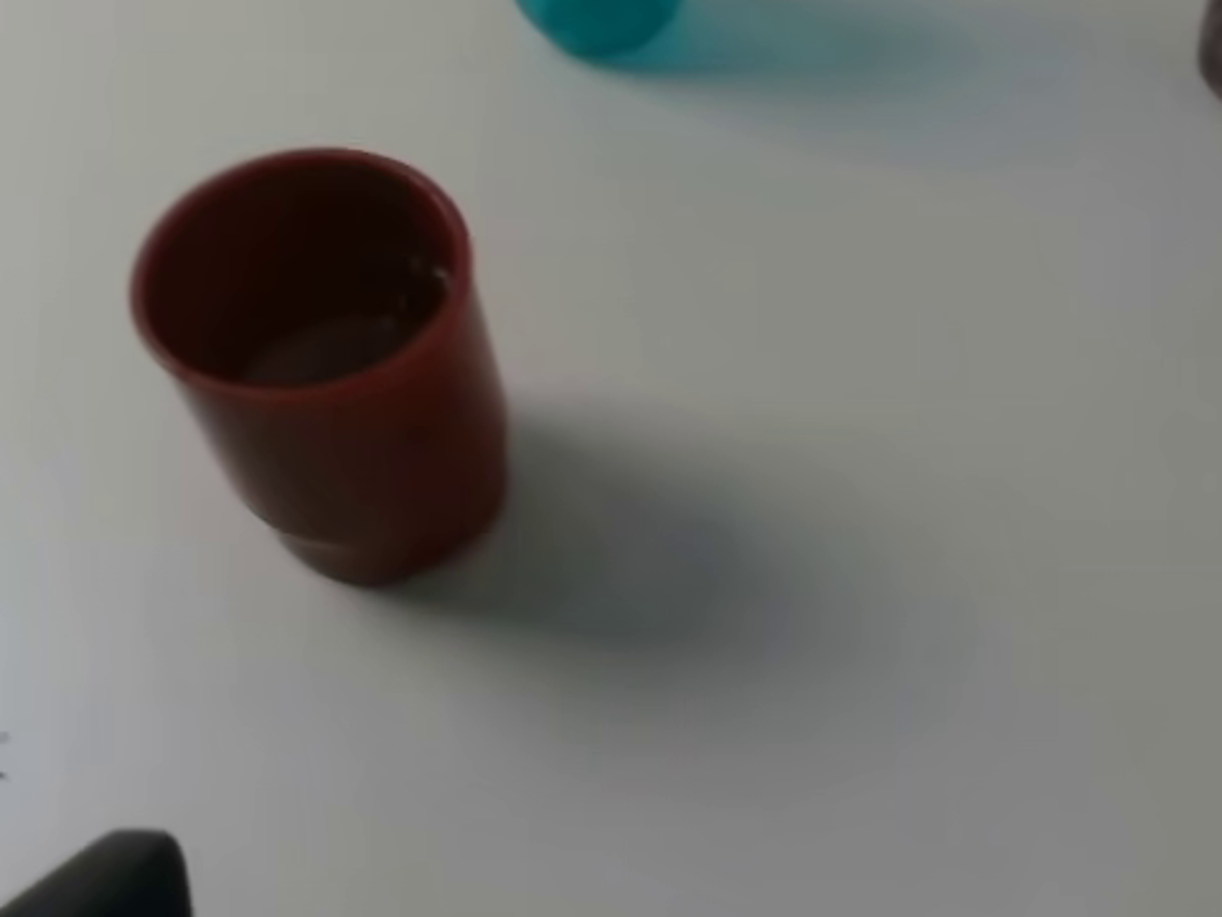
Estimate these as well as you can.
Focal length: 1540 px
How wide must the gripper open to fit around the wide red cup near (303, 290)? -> about 71 mm
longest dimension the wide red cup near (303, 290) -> about 111 mm
